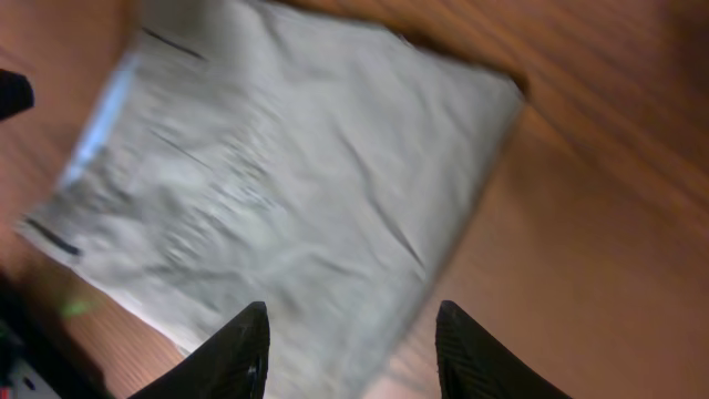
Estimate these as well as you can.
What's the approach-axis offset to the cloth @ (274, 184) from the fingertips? 18.2 cm
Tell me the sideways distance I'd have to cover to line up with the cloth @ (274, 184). Left 6.0 cm
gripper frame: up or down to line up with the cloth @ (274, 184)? Down
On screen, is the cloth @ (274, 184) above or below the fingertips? Above
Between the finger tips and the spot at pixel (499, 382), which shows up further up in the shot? The finger tips
